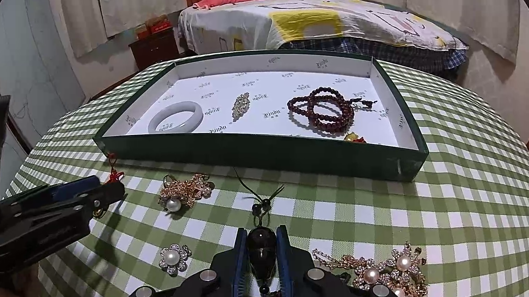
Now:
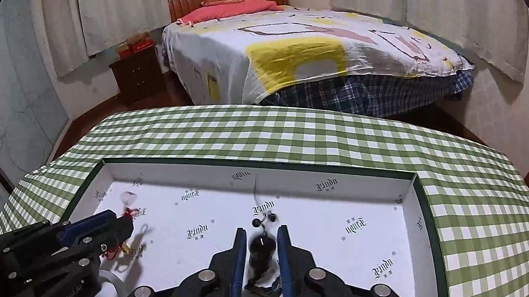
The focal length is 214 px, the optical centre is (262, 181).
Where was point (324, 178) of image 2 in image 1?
[320, 59]
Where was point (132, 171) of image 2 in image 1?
[199, 67]
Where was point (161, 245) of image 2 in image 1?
[224, 90]
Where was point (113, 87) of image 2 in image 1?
[130, 66]
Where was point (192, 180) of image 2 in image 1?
[243, 66]
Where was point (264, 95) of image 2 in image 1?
[282, 42]
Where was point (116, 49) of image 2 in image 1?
[134, 31]
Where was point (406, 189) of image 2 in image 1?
[370, 67]
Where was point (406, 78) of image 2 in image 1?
[396, 46]
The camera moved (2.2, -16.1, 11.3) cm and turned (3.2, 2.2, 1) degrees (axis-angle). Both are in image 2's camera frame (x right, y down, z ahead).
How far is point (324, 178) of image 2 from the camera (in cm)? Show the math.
Same point in image 1: (320, 59)
Lens distortion: too large to triangulate
Estimated depth ~ 16.4 cm
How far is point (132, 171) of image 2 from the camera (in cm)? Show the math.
Same point in image 1: (199, 67)
Lens distortion: too large to triangulate
Estimated depth ~ 20.4 cm
